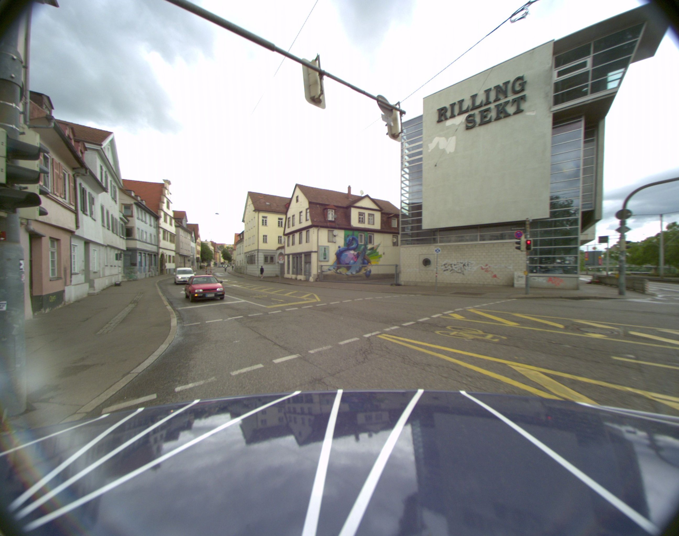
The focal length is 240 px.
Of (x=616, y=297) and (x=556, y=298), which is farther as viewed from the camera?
(x=616, y=297)

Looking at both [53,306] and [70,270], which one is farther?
[70,270]

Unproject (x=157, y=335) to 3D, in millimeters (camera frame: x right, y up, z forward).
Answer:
(-5071, -1786, 6576)

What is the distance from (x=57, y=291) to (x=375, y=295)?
1564cm

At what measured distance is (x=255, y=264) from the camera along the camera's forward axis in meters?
41.1

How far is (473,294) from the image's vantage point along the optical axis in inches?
564

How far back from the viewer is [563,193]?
55.7ft

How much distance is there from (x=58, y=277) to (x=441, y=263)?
23344mm

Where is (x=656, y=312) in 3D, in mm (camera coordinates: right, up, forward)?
(11196, -1480, 8447)

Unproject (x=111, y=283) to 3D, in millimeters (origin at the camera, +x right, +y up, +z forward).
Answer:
(-20386, -1102, 21204)

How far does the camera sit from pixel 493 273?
17.7 metres

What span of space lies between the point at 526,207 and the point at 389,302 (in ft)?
39.5

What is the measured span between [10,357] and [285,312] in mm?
7017

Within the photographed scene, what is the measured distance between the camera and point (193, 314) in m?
9.83

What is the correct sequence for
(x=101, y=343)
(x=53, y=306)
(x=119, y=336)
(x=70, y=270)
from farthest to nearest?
(x=70, y=270) → (x=53, y=306) → (x=119, y=336) → (x=101, y=343)

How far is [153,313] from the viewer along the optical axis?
963cm

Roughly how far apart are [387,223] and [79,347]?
1287 inches

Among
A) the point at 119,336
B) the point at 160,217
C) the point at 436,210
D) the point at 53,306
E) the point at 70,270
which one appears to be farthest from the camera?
the point at 160,217

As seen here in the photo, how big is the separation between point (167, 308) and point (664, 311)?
1969 cm

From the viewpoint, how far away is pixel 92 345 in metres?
5.73

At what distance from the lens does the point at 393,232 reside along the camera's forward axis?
111 ft

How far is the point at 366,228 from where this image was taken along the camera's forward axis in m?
31.8

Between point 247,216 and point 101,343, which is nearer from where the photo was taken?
point 101,343
